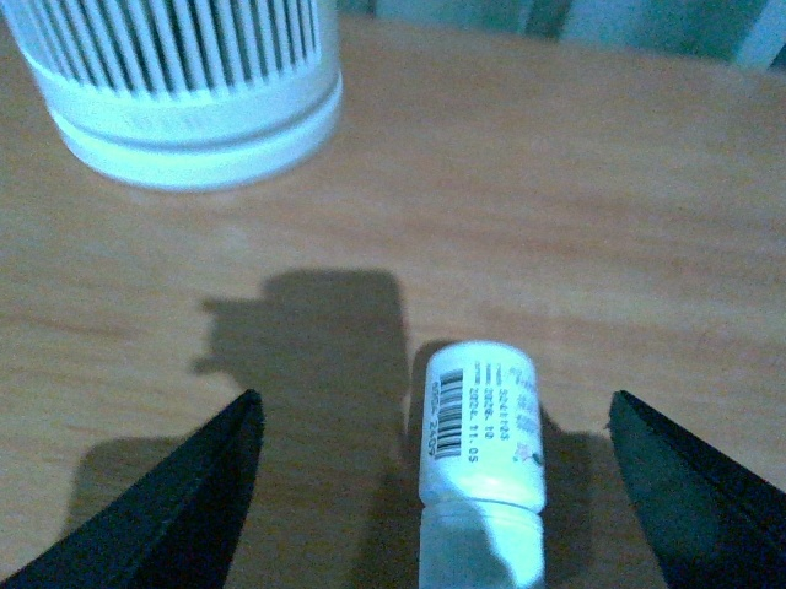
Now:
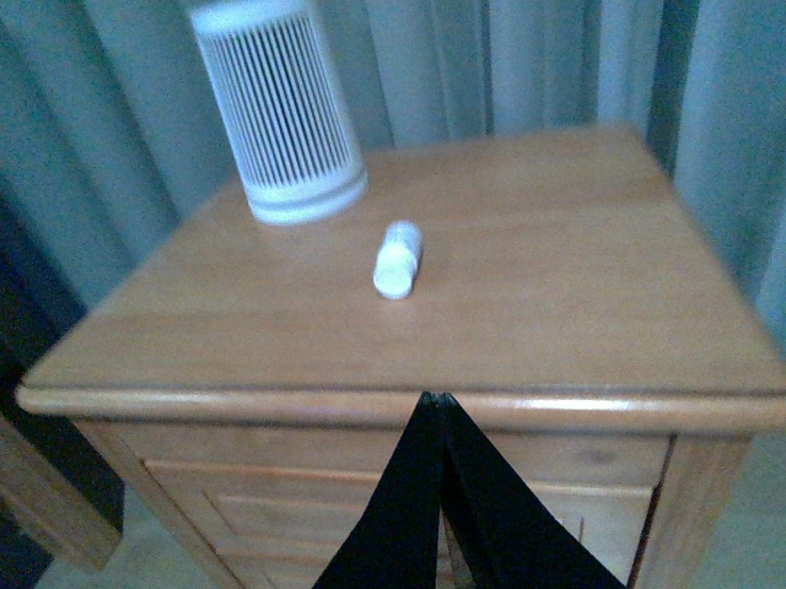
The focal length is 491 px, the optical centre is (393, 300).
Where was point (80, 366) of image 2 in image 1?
out of view
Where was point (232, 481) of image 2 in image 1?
out of view
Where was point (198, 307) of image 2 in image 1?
out of view
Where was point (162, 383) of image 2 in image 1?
out of view
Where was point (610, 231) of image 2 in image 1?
out of view
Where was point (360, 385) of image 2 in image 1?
out of view
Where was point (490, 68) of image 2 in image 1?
out of view
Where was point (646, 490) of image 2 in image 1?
out of view
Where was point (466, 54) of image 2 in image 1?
out of view
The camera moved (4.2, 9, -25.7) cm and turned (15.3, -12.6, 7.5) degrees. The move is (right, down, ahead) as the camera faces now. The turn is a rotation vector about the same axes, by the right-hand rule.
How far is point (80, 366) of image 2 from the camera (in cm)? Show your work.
Match in image 1: out of view, so can't triangulate
Depth by eye: about 35.8 cm
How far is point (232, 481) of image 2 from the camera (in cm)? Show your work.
Match in image 1: out of view, so can't triangulate
Depth by eye: about 38.4 cm
